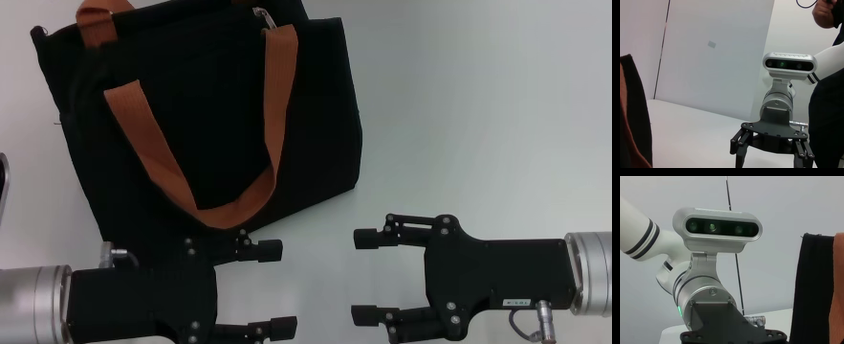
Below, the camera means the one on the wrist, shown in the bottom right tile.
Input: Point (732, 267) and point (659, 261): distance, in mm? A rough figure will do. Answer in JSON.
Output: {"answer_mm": 163}
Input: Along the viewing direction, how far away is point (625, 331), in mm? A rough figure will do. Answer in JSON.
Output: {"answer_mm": 808}
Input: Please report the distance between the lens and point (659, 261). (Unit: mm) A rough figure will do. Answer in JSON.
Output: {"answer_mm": 794}
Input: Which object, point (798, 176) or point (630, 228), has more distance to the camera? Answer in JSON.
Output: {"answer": "point (798, 176)"}
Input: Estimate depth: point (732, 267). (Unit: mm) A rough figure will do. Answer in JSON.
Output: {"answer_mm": 810}
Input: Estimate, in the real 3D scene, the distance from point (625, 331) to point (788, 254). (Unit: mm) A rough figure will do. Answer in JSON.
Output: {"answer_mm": 413}
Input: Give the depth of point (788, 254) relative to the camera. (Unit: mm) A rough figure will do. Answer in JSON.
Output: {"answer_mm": 817}
